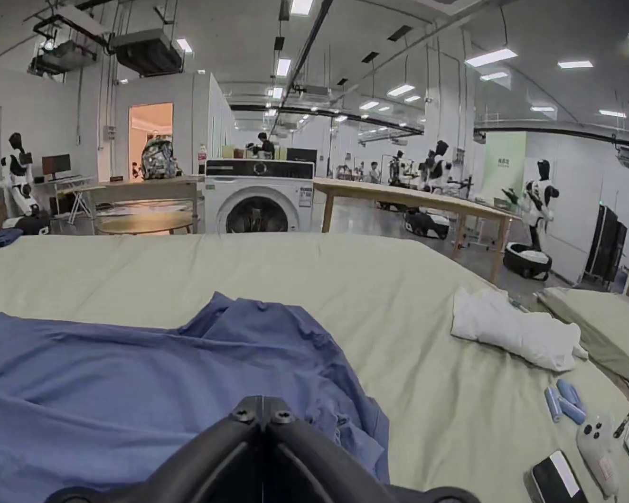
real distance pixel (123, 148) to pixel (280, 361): 7.0 meters
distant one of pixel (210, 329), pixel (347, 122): pixel (347, 122)
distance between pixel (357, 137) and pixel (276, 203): 7.1 meters
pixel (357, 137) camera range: 7.7 meters
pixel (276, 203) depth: 1.5 meters
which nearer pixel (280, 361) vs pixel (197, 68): pixel (280, 361)
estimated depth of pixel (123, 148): 5.1 meters
